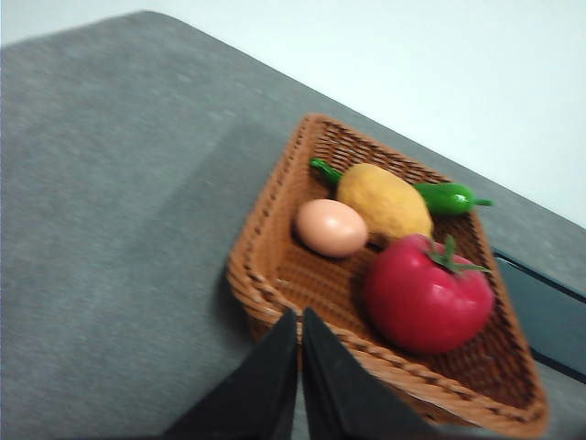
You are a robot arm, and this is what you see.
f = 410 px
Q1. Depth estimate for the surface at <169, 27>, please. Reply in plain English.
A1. I'd say 61.7 cm.

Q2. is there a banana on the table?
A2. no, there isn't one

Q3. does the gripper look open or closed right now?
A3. the gripper looks closed, with its dark fingers together at the bottom of the view.

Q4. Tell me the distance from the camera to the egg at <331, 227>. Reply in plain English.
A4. I'd say 31.1 cm.

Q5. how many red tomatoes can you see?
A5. just one

